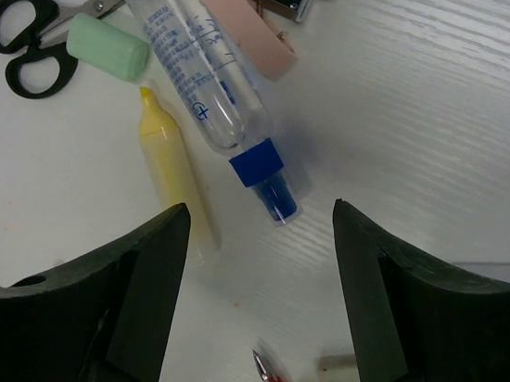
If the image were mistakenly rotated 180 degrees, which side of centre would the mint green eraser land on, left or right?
right
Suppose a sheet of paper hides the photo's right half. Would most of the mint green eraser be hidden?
no
